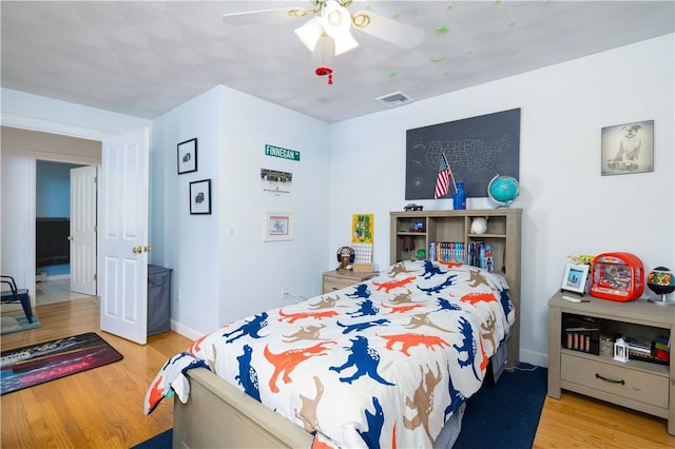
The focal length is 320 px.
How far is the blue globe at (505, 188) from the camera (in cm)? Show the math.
Opposite edges: (487, 190), (519, 190)
Physical size ≈ 26.0 cm
Apparent size = 519 - 487 = 32 px
Depth = focal length × physical size / apparent size = 320 × 26.0 / 32 = 260.0 cm
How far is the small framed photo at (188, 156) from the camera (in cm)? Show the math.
Opposite edges: (187, 139), (187, 173)
Physical size ≈ 34.8 cm
Apparent size = 173 - 139 = 34 px
Depth = focal length × physical size / apparent size = 320 × 34.8 / 34 = 327.5 cm
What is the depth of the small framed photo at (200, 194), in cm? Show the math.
Opposite edges: (200, 180), (200, 215)
Physical size ≈ 34.2 cm
Apparent size = 215 - 180 = 35 px
Depth = focal length × physical size / apparent size = 320 × 34.2 / 35 = 312.7 cm
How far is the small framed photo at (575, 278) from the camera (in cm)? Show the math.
Opposite edges: (580, 264), (573, 292)
Physical size ≈ 21.5 cm
Apparent size = √((580 - 573)² + (292 - 264)²) = 29 px
Depth = focal length × physical size / apparent size = 320 × 21.5 / 29 = 237.2 cm
